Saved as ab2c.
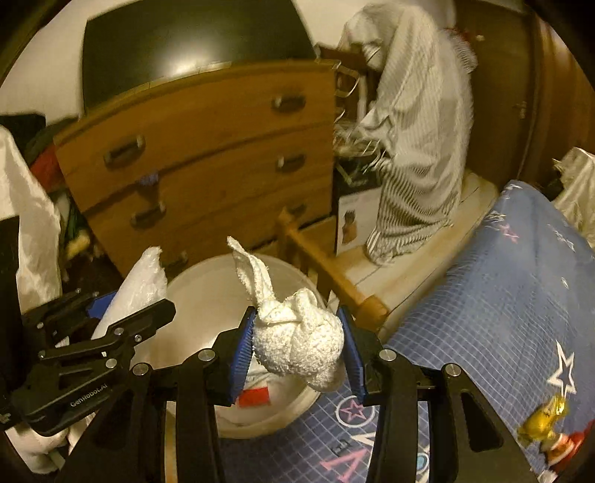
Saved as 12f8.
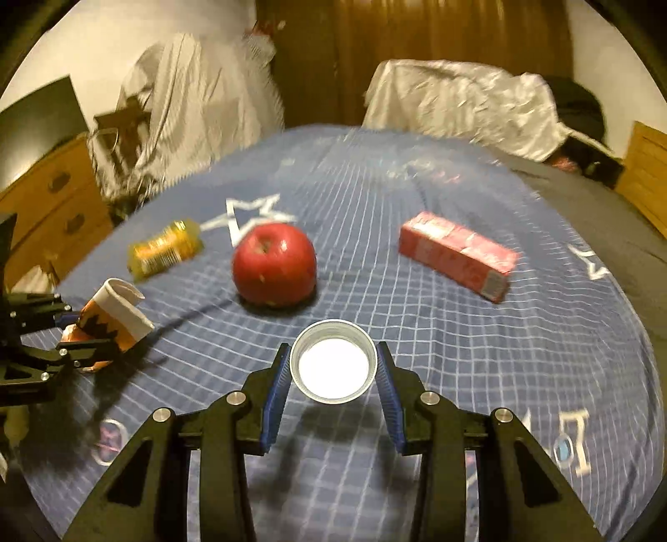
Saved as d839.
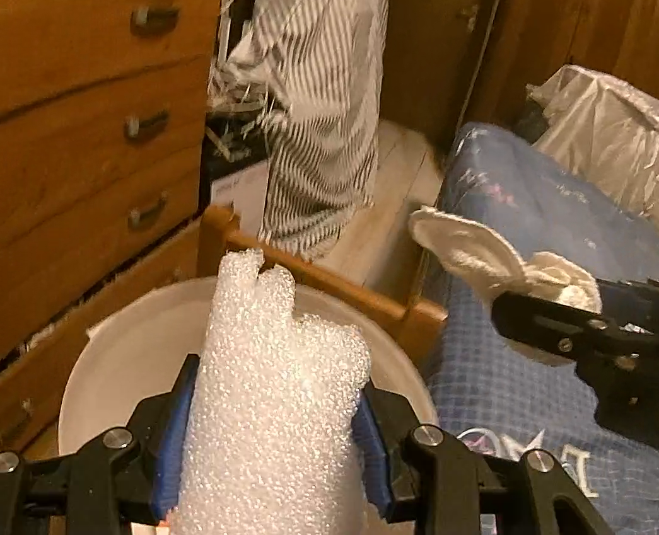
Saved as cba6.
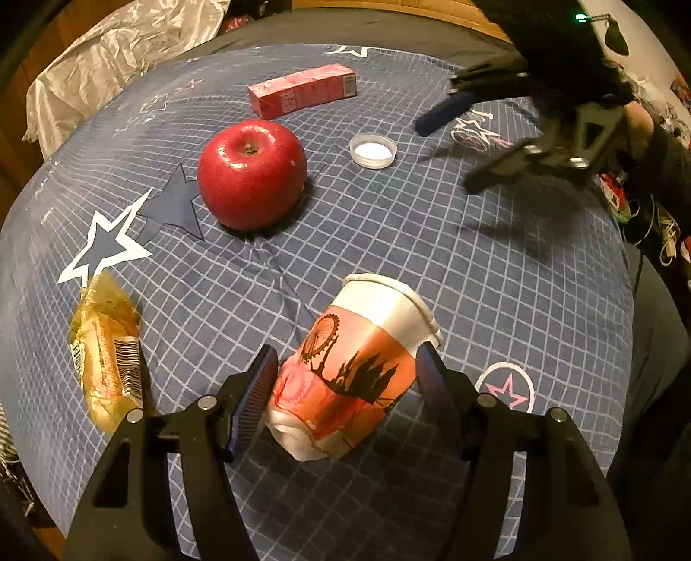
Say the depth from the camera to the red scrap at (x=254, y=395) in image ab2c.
267 mm
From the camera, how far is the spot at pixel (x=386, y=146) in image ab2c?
815 mm
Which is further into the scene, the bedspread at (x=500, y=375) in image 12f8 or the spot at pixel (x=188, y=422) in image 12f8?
the bedspread at (x=500, y=375) in image 12f8
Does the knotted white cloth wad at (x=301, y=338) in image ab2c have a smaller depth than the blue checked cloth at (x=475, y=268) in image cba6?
yes
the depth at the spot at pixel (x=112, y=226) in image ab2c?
442 mm
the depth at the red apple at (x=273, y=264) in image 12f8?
166 mm
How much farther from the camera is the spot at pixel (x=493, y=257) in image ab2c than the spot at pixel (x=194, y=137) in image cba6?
133 mm
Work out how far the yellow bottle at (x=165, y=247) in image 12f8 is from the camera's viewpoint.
232 mm
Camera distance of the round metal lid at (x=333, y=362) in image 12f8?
104 mm
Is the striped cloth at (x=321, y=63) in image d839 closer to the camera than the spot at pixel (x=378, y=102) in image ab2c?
no
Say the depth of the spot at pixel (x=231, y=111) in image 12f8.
1231 mm
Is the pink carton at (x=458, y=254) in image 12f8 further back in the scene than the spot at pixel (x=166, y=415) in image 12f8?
yes
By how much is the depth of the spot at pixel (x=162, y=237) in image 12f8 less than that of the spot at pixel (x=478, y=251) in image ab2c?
160 mm
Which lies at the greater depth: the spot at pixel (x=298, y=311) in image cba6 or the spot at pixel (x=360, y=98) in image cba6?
the spot at pixel (x=360, y=98) in image cba6
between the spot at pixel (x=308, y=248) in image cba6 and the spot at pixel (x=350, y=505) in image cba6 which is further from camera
the spot at pixel (x=308, y=248) in image cba6
